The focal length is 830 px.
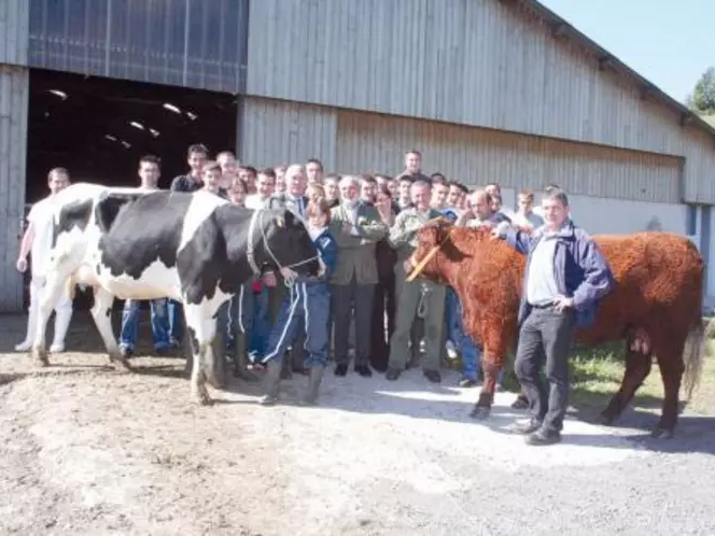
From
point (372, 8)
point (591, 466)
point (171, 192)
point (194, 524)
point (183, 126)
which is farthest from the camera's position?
point (183, 126)

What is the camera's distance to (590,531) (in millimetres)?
4824

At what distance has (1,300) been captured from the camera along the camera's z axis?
447 inches

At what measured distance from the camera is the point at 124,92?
49.1 ft

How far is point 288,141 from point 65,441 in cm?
806

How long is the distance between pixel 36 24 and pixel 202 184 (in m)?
4.45

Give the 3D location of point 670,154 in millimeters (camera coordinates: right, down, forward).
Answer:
(6644, -2413, 17638)

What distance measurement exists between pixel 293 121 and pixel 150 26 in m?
2.55

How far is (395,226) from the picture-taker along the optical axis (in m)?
8.10

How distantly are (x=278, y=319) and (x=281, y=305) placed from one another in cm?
36

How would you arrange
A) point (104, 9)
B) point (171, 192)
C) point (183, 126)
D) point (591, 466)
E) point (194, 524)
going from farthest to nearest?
point (183, 126)
point (104, 9)
point (171, 192)
point (591, 466)
point (194, 524)

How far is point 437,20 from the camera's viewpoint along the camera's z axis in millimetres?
14411

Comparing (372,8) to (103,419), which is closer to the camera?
(103,419)

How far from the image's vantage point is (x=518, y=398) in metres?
7.72

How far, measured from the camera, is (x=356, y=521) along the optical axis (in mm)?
4735

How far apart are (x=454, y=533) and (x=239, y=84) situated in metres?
9.31

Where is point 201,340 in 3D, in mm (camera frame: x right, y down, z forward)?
(-1305, 610, 7024)

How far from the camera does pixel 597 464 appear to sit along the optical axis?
612 cm

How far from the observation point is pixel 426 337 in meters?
8.40

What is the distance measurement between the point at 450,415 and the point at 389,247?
6.62ft

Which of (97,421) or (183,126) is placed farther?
(183,126)

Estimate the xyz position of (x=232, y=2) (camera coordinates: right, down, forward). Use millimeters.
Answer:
(-1872, -3961, 12490)

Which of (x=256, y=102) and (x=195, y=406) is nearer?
(x=195, y=406)
